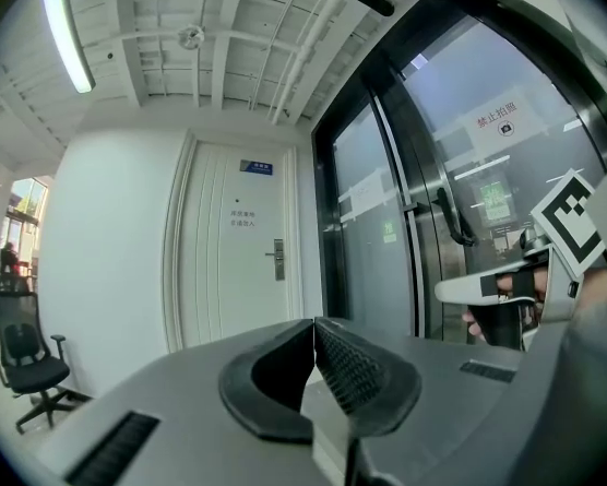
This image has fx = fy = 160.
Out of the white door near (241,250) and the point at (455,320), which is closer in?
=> The point at (455,320)
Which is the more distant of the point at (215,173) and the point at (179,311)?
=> The point at (215,173)
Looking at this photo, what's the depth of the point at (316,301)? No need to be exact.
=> 1.4 meters
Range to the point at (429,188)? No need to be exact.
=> 0.6 meters
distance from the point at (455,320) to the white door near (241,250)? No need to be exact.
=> 1.4 meters
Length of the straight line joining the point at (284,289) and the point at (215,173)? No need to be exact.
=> 1.1 meters
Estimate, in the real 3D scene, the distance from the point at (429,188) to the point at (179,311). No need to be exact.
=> 1.7 meters
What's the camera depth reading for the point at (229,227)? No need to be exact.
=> 1.2 meters
